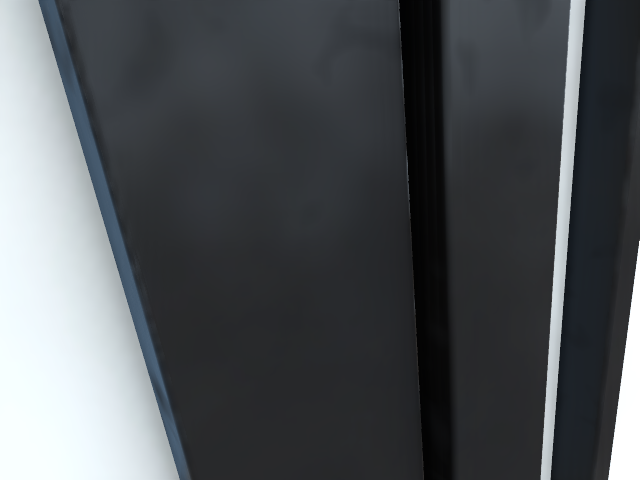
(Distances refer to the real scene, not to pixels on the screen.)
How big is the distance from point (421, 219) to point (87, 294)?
0.13 metres

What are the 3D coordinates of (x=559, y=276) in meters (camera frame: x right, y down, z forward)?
(0.140, 0.021, 0.327)

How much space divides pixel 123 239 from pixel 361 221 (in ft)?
0.28

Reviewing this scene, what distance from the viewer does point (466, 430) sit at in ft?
0.86

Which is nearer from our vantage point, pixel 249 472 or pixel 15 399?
pixel 15 399

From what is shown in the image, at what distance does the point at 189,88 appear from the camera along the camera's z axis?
15.9cm

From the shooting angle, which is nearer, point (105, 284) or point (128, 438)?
point (105, 284)

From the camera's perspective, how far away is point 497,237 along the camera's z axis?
0.768ft

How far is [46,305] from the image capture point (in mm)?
179

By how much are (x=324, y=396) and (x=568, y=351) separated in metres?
0.20

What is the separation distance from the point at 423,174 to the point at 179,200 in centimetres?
9.8

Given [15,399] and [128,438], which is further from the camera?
[128,438]

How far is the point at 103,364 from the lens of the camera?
0.20m

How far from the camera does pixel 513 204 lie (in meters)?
0.23

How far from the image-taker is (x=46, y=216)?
0.561ft

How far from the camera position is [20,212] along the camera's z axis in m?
0.17

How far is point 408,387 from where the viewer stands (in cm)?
25.3

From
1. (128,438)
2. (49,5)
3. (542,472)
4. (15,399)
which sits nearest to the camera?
(49,5)

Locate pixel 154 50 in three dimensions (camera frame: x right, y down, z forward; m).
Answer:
(-0.045, -0.051, 0.151)

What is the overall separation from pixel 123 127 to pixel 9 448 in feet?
0.38

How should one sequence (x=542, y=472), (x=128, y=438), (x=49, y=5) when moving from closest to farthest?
(x=49, y=5) → (x=128, y=438) → (x=542, y=472)

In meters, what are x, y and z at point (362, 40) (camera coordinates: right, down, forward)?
(0.014, -0.067, 0.187)

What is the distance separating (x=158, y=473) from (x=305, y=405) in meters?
0.06
